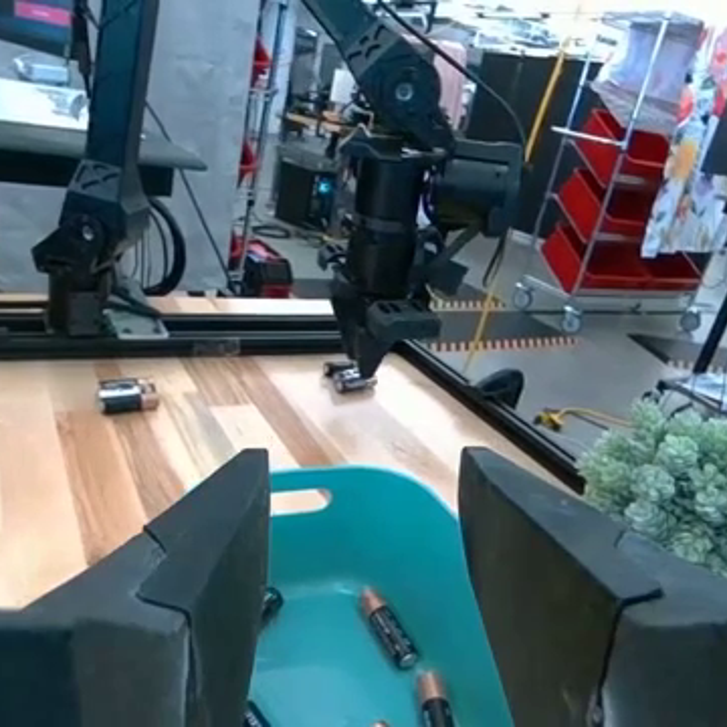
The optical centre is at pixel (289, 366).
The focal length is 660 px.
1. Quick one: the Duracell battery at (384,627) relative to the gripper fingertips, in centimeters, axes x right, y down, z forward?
(3.8, 12.5, 25.3)
